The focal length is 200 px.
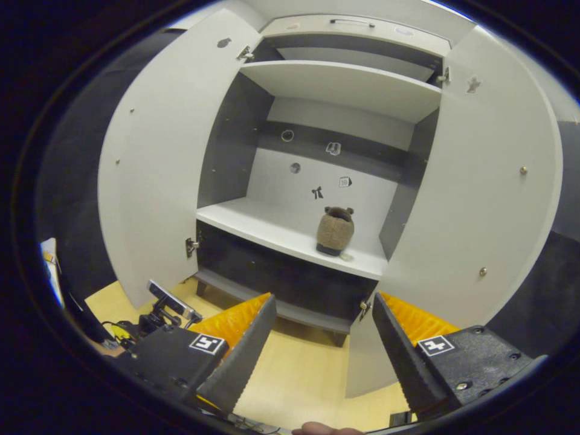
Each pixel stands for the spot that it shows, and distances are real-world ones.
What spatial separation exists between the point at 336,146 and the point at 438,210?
444mm

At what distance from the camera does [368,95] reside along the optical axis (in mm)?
375

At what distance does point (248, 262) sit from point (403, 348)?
1.908 feet

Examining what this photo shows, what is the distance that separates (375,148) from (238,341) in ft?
2.03

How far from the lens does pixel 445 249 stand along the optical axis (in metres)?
0.16

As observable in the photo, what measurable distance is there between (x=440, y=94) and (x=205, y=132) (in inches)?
20.17

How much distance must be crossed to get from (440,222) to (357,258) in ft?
0.79

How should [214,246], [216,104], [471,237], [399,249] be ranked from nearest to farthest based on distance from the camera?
[471,237], [399,249], [216,104], [214,246]

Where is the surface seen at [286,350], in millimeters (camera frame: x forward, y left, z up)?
(419, 31, -418)

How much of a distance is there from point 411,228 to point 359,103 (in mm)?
456

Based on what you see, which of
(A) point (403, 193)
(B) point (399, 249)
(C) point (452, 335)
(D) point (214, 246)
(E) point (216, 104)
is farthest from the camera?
(D) point (214, 246)

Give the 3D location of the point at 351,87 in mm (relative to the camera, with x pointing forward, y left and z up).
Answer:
(361, -133, 374)

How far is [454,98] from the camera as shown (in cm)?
16.3

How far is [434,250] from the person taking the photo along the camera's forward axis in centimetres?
18.1

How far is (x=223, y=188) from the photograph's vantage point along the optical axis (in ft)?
1.83

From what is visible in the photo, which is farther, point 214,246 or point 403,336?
point 214,246

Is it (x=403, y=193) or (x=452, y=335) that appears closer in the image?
(x=452, y=335)

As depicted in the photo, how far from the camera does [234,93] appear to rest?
0.40 m

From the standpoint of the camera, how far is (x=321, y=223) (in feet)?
1.31

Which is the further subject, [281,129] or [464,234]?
[281,129]

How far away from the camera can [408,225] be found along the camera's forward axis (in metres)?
0.28

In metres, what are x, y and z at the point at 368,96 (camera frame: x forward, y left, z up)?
(0.388, -0.188, 0.370)

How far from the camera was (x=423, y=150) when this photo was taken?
1.123 ft
